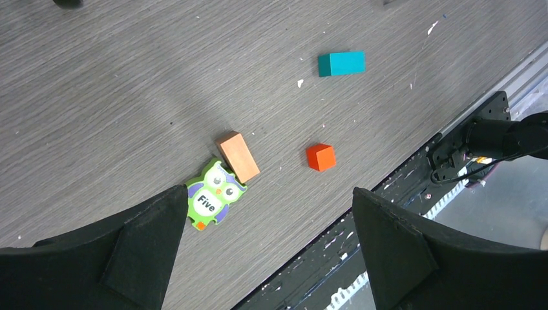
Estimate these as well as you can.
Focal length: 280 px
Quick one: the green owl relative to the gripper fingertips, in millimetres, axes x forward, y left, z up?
(146, 59, -18)
